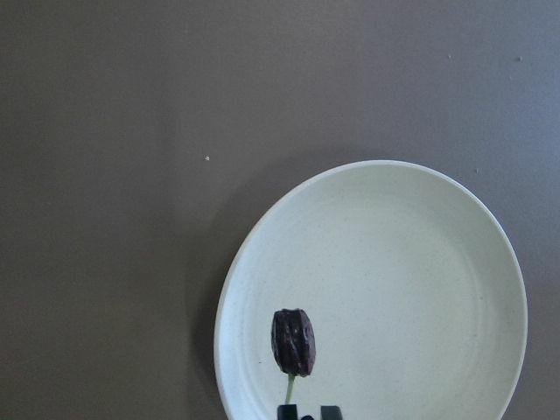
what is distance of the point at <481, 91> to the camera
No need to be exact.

29 centimeters

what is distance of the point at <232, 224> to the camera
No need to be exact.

24 centimeters

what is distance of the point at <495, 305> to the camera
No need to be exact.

26 centimeters

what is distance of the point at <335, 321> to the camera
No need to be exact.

25 centimeters

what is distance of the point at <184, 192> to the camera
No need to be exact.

23 centimeters

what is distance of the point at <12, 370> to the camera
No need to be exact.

21 centimeters

